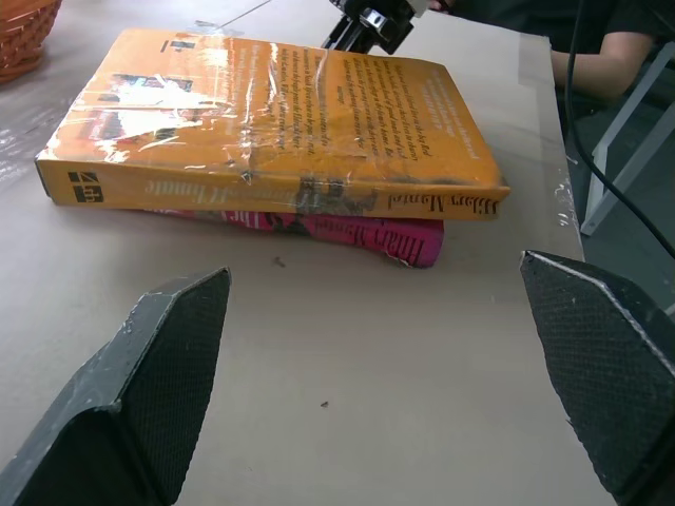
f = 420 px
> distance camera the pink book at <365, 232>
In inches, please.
8.4
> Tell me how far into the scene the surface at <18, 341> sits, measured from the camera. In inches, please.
6.5
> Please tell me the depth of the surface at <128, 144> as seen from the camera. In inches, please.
7.4
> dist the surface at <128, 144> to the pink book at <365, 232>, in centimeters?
11.9
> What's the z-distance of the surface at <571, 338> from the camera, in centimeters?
8.0
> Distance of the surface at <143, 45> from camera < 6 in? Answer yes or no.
No
